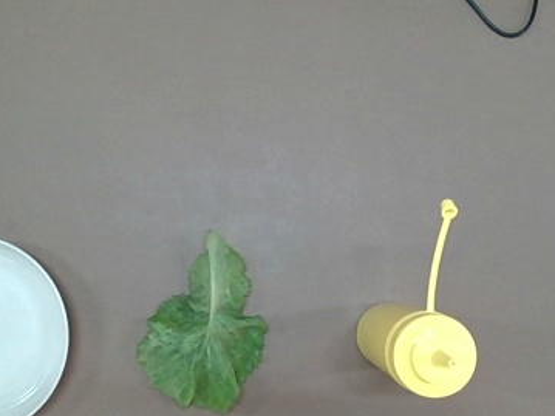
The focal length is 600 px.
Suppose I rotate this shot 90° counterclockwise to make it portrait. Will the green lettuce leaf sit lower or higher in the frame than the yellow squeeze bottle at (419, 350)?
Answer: lower
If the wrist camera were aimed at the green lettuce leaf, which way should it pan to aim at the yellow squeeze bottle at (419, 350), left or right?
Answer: right
